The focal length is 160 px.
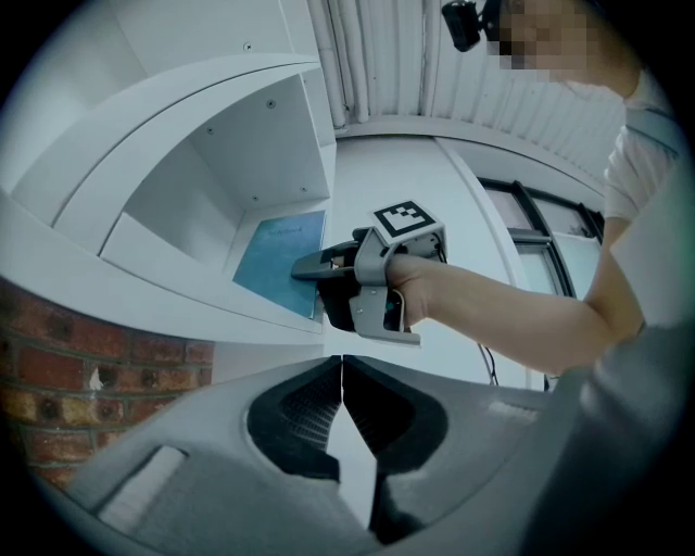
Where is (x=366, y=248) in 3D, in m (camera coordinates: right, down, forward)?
(0.020, -0.027, 0.157)

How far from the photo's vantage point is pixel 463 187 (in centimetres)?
81.7

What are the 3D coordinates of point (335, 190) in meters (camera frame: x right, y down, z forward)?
(-0.062, -0.491, 0.878)

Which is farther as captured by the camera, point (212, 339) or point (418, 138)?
point (418, 138)

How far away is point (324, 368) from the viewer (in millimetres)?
88

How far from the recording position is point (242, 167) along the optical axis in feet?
0.908

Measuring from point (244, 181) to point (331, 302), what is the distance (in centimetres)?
34.4

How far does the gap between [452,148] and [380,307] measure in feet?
5.276

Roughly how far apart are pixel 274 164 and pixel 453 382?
40.7cm

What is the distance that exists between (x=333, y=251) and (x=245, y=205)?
0.346m

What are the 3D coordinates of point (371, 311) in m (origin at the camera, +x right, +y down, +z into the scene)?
(0.024, 0.033, 0.148)

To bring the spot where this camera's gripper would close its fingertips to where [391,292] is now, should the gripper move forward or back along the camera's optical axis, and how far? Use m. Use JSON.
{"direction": "forward", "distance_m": 0.045}

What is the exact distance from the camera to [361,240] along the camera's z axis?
0.179 m

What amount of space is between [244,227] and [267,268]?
221 millimetres

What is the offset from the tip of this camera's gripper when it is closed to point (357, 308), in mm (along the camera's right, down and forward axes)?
(3, -22, 45)

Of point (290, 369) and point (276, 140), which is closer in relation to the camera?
point (290, 369)

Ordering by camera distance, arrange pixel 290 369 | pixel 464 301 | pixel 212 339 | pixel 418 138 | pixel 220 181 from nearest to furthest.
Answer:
pixel 212 339 → pixel 290 369 → pixel 464 301 → pixel 220 181 → pixel 418 138

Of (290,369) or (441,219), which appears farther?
(441,219)

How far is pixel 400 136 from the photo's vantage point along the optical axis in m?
1.128

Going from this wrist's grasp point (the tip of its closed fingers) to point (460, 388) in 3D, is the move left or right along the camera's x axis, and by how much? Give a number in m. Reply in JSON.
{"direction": "right", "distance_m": 0.045}

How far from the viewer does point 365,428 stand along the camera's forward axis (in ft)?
0.263

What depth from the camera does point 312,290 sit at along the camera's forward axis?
0.683 ft

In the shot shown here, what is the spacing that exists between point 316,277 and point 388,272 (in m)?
0.089

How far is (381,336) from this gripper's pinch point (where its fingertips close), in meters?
0.034

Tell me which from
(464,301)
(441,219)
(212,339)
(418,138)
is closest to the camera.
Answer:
(212,339)

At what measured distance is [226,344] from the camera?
0.921 ft

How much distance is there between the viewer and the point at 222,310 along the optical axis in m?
0.068
